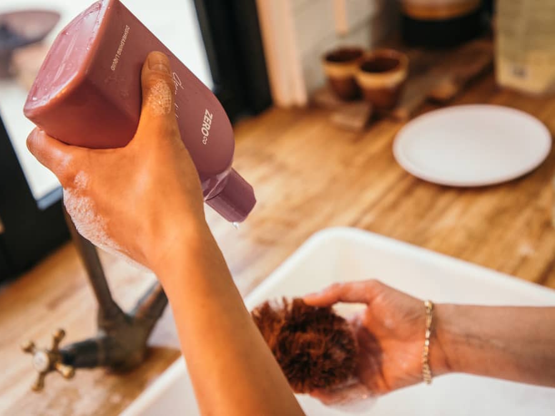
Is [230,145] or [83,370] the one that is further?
[83,370]

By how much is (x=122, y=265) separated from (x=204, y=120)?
56cm

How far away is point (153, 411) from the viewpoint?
68 centimetres

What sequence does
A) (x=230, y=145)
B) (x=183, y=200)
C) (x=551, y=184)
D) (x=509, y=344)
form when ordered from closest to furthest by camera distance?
(x=183, y=200)
(x=230, y=145)
(x=509, y=344)
(x=551, y=184)

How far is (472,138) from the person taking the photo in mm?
1095

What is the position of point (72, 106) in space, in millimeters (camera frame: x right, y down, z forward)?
(-133, -66, 390)

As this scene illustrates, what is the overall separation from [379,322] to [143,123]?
0.40 m

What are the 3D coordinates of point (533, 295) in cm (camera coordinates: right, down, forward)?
(31, 11, 73)

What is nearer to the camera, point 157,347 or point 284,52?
point 157,347

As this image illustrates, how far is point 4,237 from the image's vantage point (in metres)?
0.93

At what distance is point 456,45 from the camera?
4.63ft

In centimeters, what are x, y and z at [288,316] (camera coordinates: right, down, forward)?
(1, 11, 63)

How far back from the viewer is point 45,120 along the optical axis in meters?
0.40

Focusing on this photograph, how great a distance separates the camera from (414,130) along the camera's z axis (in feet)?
3.72

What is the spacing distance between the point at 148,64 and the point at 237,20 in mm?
856

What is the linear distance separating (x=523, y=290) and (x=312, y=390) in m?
0.30

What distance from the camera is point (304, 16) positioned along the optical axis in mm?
1251

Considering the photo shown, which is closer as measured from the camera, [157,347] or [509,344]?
[509,344]

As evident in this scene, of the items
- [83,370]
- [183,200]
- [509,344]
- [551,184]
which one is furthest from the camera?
[551,184]

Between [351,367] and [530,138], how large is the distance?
2.08 feet

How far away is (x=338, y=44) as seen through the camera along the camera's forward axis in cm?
137

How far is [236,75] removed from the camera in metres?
1.28

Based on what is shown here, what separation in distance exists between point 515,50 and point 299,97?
46 cm
